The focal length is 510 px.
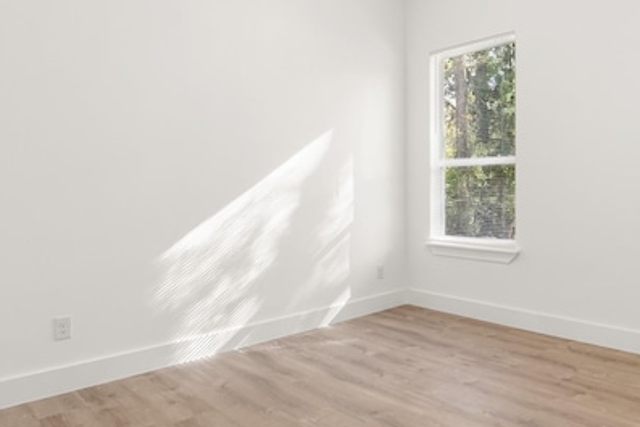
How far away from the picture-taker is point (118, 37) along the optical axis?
2.92 metres

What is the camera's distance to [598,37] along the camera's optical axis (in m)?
3.09

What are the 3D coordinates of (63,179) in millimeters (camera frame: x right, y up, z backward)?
(-1277, 174, -2779)

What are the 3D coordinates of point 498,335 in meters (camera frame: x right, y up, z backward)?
(1.25, -0.85, -3.45)

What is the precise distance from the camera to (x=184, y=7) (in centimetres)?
315

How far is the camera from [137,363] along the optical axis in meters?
3.03

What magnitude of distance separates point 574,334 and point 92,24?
11.2 ft

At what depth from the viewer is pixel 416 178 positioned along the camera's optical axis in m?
4.38

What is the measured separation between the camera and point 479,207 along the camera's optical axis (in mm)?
3982

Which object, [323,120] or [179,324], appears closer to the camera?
[179,324]

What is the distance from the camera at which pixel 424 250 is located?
14.2 ft

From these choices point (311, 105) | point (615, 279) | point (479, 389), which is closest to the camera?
point (479, 389)

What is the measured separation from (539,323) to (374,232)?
1.47 meters

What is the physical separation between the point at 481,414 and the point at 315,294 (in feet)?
5.85

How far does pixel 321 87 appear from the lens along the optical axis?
3843 millimetres

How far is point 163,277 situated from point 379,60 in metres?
2.44

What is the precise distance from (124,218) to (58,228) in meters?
0.32

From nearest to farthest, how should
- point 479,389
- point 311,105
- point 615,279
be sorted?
point 479,389, point 615,279, point 311,105

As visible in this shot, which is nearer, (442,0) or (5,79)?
(5,79)

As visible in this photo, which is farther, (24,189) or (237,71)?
(237,71)

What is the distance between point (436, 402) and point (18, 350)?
2.02 metres

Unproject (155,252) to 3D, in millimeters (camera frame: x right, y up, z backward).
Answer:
(-921, -219, -3086)

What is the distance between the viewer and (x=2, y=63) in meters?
2.60
